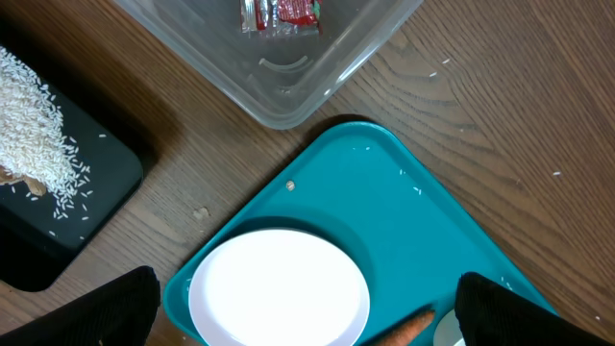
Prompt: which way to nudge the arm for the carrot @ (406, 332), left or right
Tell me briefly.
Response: Right.

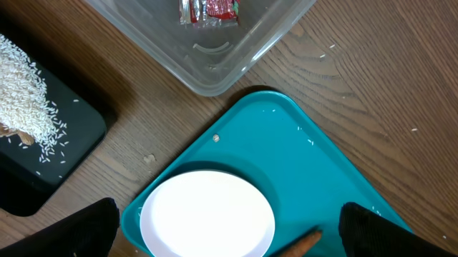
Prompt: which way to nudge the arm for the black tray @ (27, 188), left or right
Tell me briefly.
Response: Left.

